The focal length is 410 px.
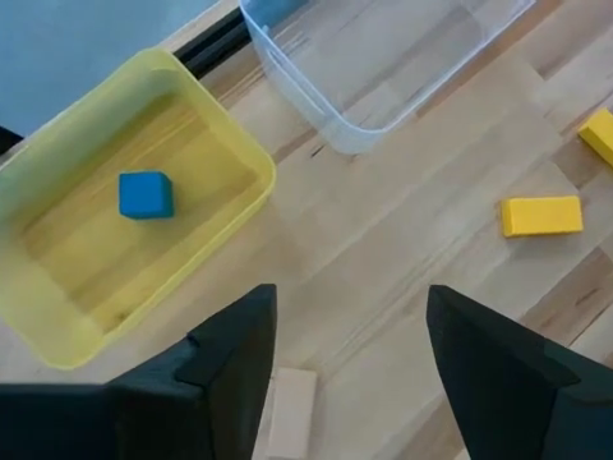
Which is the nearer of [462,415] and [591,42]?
[462,415]

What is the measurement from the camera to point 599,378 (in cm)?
6.0

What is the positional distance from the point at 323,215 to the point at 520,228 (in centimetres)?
15.6

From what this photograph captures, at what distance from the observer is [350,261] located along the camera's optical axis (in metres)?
0.327

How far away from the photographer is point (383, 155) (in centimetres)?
33.8

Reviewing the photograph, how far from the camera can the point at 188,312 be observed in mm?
318

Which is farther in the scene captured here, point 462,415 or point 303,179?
point 303,179

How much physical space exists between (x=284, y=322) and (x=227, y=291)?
4.9 centimetres

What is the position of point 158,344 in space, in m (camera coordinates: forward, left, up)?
(0.314, 0.111, -0.086)

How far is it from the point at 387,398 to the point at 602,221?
0.233 meters

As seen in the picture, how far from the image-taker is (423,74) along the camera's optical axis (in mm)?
347

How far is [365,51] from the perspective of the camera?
34.7 centimetres

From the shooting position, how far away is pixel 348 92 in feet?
1.123

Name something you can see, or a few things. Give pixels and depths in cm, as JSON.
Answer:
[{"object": "blue cube", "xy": [147, 196], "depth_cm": 29.5}]

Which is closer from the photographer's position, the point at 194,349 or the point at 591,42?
the point at 194,349

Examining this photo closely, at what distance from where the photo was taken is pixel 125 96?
0.964ft

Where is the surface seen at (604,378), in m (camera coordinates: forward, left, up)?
(0.061, -0.045, -0.023)

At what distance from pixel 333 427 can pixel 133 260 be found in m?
0.199
